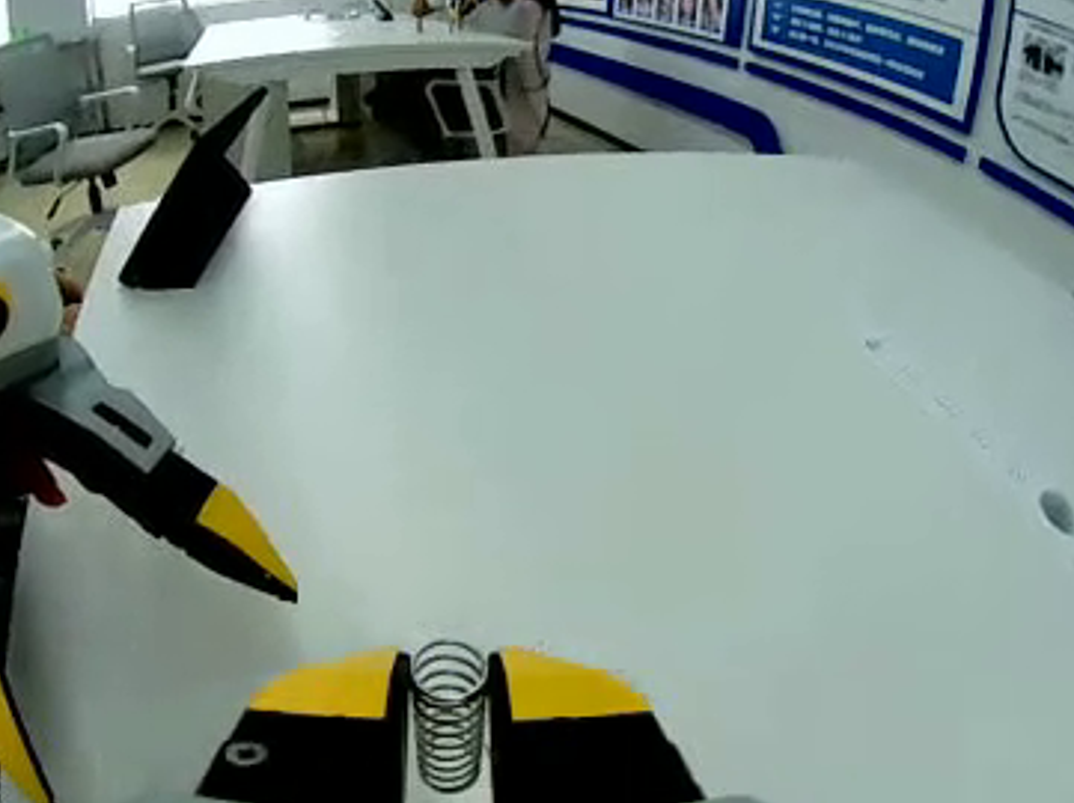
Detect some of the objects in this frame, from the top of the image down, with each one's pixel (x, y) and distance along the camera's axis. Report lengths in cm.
- white desk: [278, 52]; 184.4 cm
- black tablet: [185, 230]; 49.6 cm

